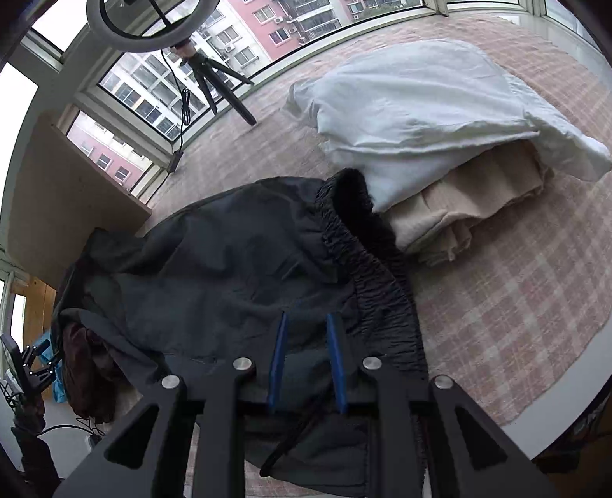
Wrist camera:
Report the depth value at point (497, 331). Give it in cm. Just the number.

13.2

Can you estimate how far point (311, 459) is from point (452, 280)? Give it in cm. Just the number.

17.7

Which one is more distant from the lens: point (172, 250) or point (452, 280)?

point (172, 250)

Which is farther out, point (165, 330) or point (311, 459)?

point (165, 330)

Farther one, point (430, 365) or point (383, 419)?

point (430, 365)

